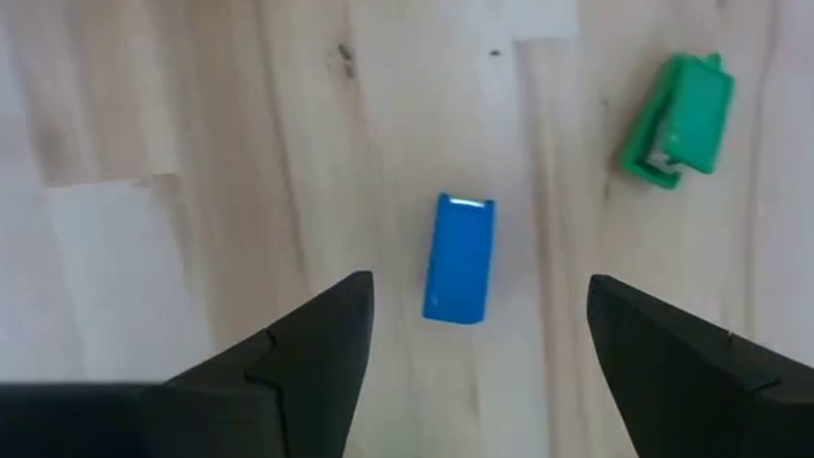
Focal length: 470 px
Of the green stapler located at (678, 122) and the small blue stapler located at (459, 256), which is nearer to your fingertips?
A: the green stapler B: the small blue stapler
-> B
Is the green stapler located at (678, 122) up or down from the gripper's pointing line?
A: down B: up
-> B
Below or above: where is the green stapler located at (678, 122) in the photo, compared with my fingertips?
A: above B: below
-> A
